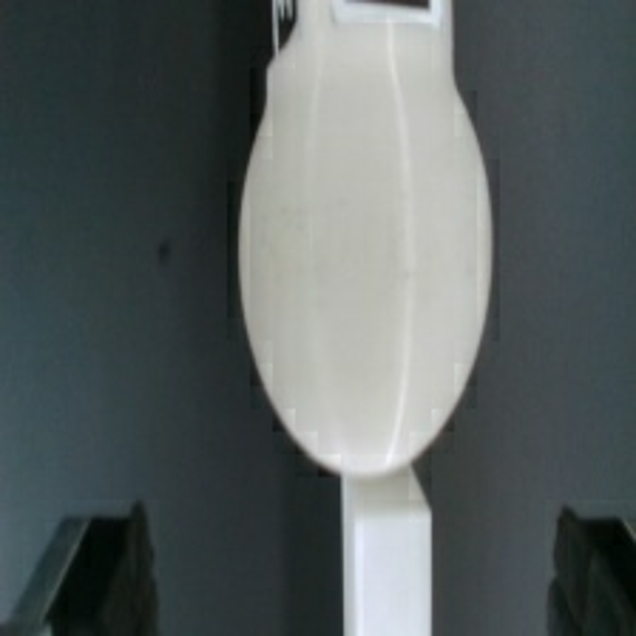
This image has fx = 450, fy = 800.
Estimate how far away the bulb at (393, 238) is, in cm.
9.5
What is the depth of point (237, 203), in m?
0.14
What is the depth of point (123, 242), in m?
0.14
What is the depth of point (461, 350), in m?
0.09
